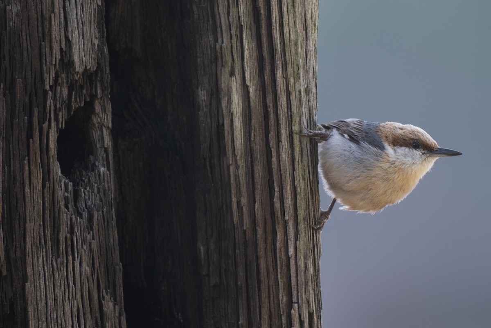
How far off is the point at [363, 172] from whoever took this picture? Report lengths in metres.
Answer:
0.417 m
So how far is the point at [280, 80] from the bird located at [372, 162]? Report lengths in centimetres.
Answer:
16.4 cm
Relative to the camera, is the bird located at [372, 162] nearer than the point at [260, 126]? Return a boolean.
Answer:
false
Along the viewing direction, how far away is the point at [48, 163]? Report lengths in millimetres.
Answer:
237 mm
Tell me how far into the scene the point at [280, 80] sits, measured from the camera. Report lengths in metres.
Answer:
0.270 m
